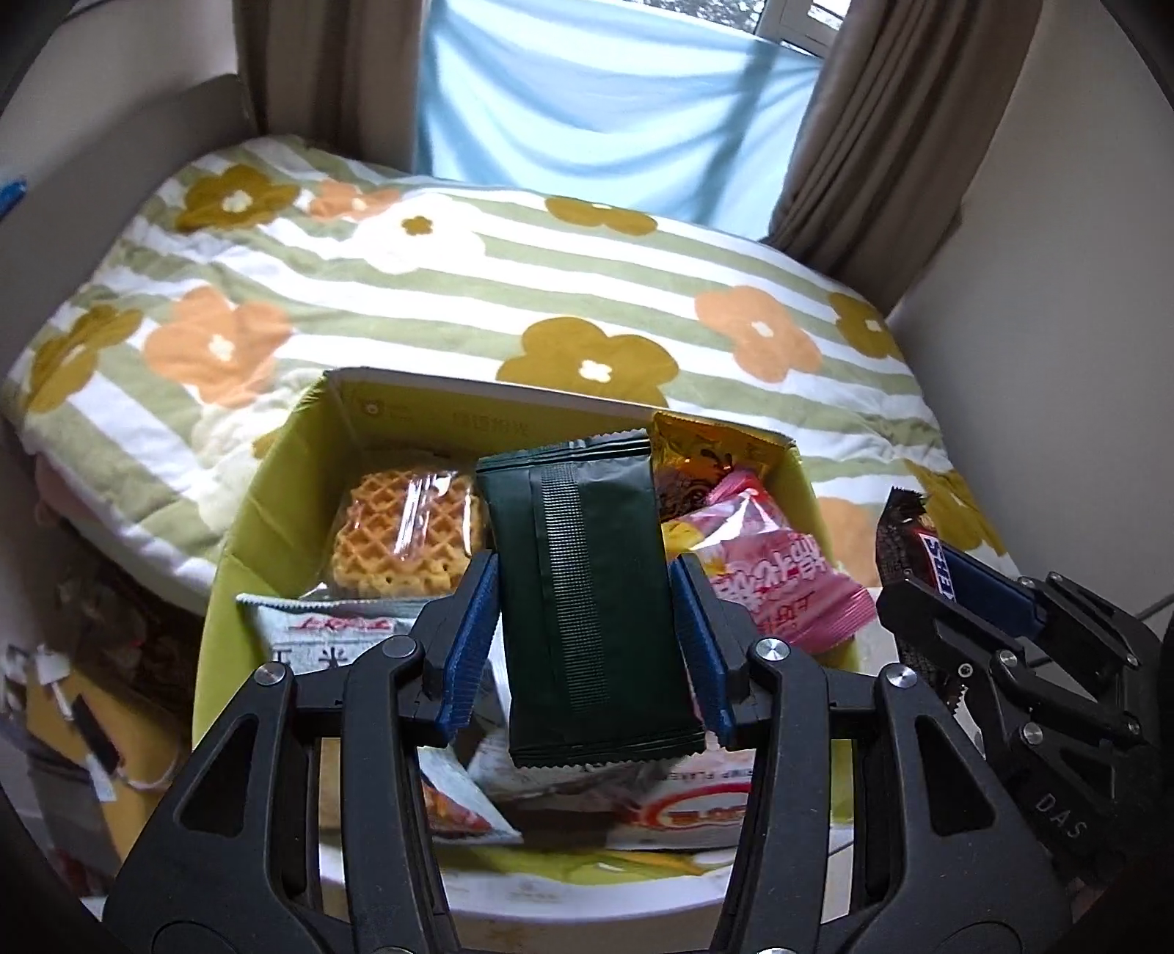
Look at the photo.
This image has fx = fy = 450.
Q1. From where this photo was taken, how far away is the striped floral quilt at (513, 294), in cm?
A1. 74.7

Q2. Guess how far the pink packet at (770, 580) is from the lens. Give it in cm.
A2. 19.3

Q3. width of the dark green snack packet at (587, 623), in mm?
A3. 41

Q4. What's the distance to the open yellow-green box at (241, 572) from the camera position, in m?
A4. 0.164

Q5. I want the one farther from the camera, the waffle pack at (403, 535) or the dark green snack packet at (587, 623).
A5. waffle pack

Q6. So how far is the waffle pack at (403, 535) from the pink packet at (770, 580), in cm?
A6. 18.3

